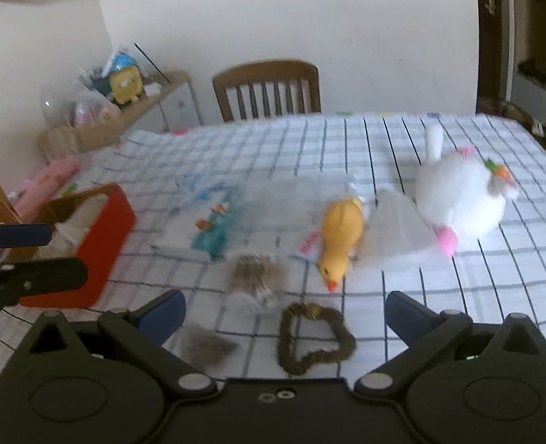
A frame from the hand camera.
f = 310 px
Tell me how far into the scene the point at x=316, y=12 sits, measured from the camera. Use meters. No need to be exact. approximately 0.98 m
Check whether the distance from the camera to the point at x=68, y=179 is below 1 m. yes
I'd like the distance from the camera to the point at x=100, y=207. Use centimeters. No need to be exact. approximately 40 cm
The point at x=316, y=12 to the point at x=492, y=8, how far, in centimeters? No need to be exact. approximately 230 cm
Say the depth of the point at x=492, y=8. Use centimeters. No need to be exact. approximately 176 cm
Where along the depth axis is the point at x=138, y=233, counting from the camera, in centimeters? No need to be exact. approximately 41 cm
